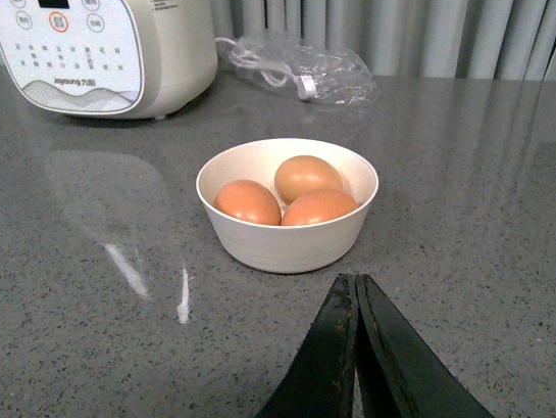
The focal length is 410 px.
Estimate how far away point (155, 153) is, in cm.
40.5
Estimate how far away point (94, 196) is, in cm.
33.4
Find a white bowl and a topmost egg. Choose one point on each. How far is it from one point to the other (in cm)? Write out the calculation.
White bowl: at (274, 249), depth ≈ 23.3 cm
Topmost egg: at (302, 174), depth ≈ 28.8 cm
Gap across the image ≈ 4.8 cm
Depth gap = 28.8 − 23.3 = 5.5 cm
Straight-line distance = √(gap across the image² + depth gap²) = √(4.8² + 5.5²) = 7.3 cm
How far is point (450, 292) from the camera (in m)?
0.24
